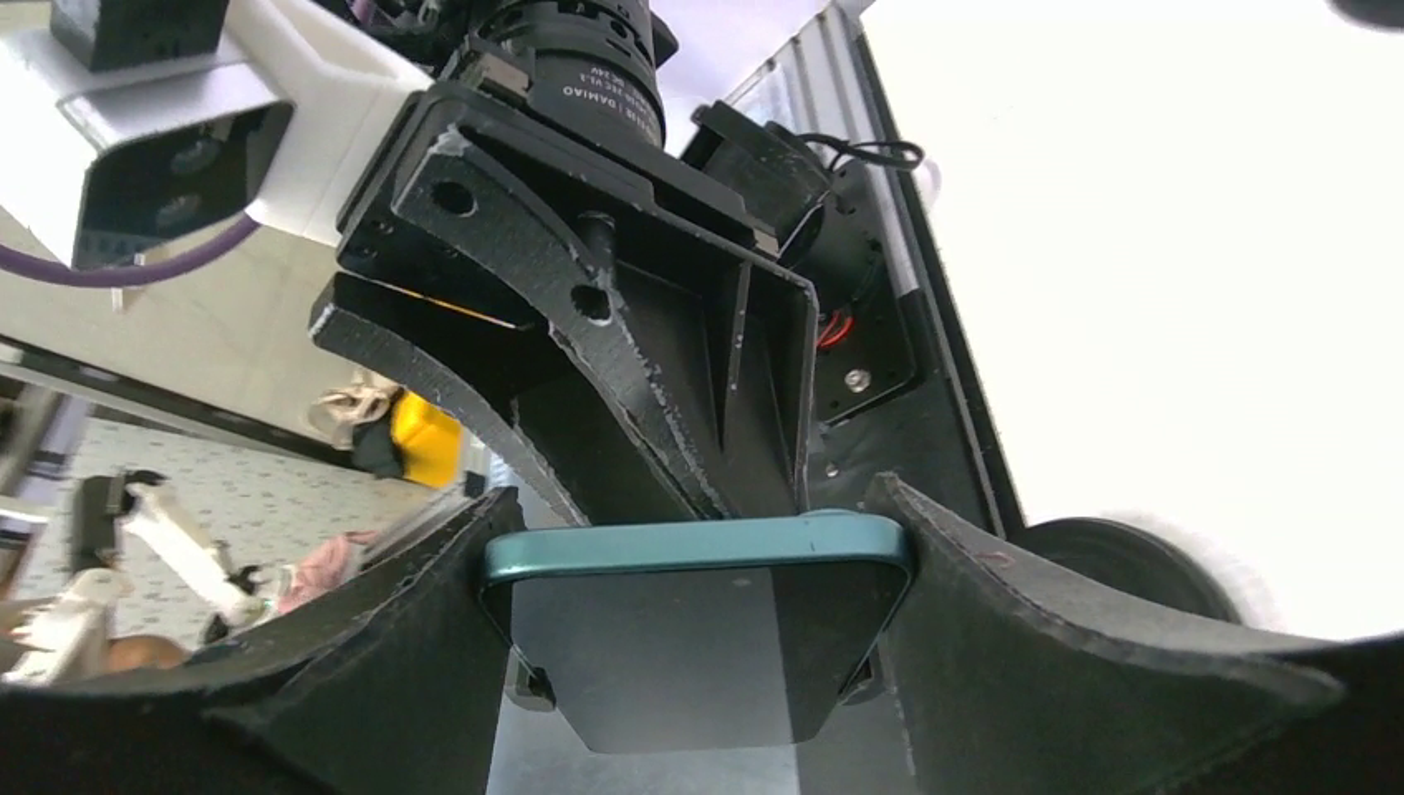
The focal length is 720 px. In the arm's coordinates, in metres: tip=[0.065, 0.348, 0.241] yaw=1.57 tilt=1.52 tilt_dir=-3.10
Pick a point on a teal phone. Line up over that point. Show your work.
Teal phone: at (694, 628)
Where the gripper would land: (1102, 687)
Offset right in the picture ≈ 0.006 m (measured parallel to the ground, though from here the point appears left of the landing spot)
Offset up in the picture ≈ -0.032 m (measured parallel to the ground, though from here the point appears above the landing spot)
Picture right, in the arm's axes = (cos(yaw), sin(yaw)) = (cos(1.57), sin(1.57)) = (0.001, 1.000)
Picture up, in the arm's axes = (-sin(yaw), cos(yaw)) = (-1.000, 0.001)
Move = offset right × picture right + offset up × picture up = 0.006 × (0.001, 1.000) + (-0.032) × (-1.000, 0.001) = (0.032, 0.006) m
New position = tip + move = (0.065, 0.348) + (0.032, 0.006) = (0.097, 0.354) m
Length of the move = √(0.032² + 0.006²) = 0.033 m
Lined up before the move (within 0.02 m)? 0.033 ≥ 0.02, so no
